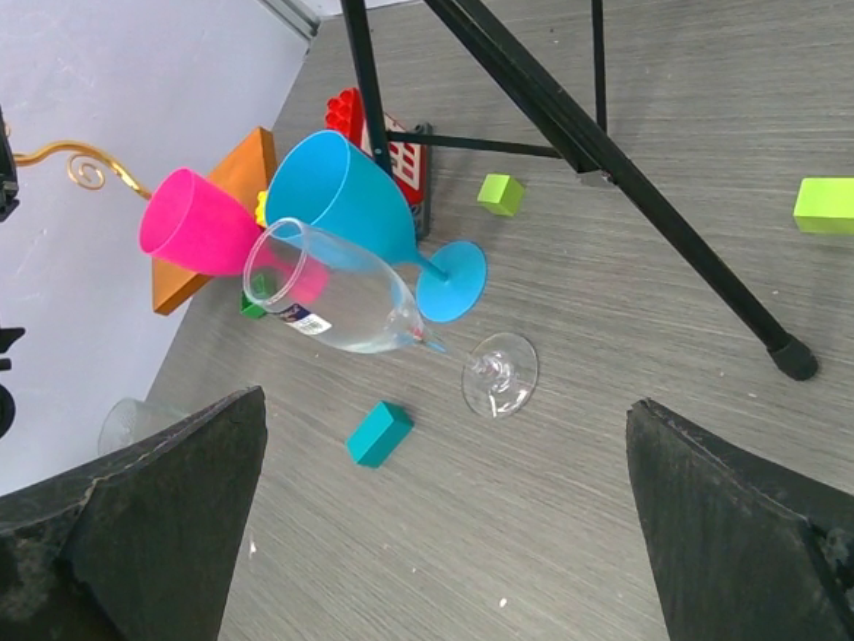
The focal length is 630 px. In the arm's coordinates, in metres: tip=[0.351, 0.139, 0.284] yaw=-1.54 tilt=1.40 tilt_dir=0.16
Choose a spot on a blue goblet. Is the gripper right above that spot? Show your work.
Blue goblet: pixel (356, 202)
Spot straight below the gripper: (737, 548)
Gap right in the picture ≈ -0.157 m
Gap up in the picture ≈ 0.210 m
Picture right, in the arm's axes = (cos(yaw), sin(yaw)) = (cos(-1.54), sin(-1.54)) = (0.031, -1.000)
Picture up, in the arm's axes = (-sin(yaw), cos(yaw)) = (1.000, 0.031)
Move = gap right × picture right + gap up × picture up = -0.157 × (0.031, -1.000) + 0.210 × (1.000, 0.031) = (0.205, 0.164) m
Goal = tip + move = (0.351, 0.139) + (0.205, 0.164) = (0.556, 0.303) m
Length of the move = √(0.205² + 0.164²) = 0.263 m
Lined up (within 0.02 m)? 0.263 ≥ 0.02, so no
